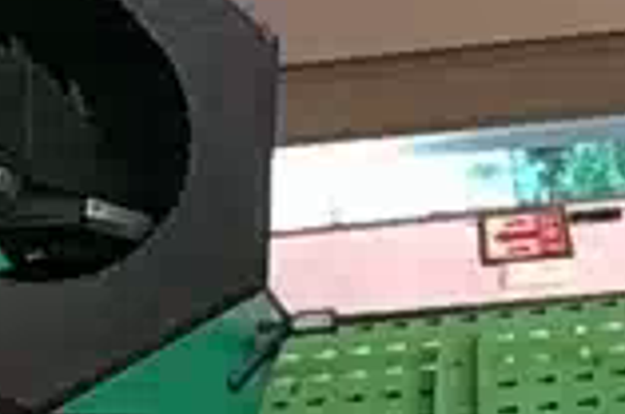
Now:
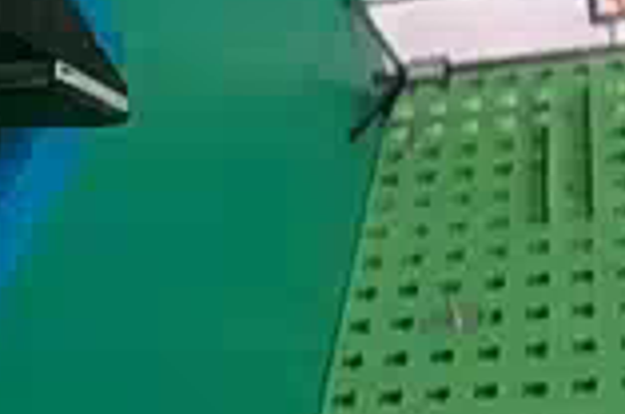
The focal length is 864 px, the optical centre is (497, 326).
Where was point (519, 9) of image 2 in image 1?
[414, 249]
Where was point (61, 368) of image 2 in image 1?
out of view
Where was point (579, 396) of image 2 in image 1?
out of view
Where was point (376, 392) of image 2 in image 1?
out of view
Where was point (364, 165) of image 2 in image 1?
out of view
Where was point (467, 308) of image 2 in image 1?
out of view
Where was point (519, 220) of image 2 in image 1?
out of view
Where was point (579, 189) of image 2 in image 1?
out of view
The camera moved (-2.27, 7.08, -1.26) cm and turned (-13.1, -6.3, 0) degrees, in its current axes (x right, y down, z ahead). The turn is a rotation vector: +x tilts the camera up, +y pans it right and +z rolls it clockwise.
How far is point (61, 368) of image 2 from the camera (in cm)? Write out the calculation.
Match in image 1: out of view, so can't triangulate
Depth by eye ≈ 50.2 cm
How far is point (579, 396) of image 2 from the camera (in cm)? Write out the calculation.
Match in image 1: out of view, so can't triangulate
Depth by eye ≈ 84.7 cm
